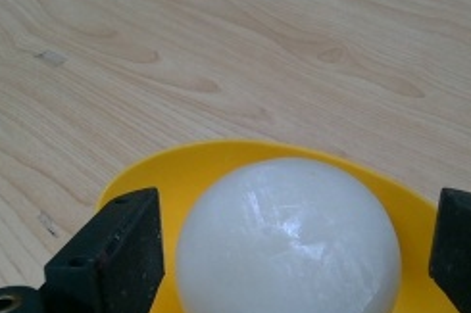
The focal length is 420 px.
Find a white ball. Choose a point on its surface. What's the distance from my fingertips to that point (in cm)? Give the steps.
Where the fingertips would meet: pixel (295, 225), depth: about 11.2 cm
White ball: pixel (287, 254), depth: about 11.1 cm
Ahead = object depth - fingertip depth = 11.1 - 11.2 = -0.1 cm
Right of the fingertips: about -0.2 cm
Down from the fingertips: about 0.8 cm
Total distance = sqrt(ahead^2 + right^2 + down^2) = sqrt((-0.1)^2 + (-0.2)^2 + 0.8^2) = 0.8 cm
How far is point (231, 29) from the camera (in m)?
0.27
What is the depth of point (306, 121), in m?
0.22
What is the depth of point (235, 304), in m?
0.11
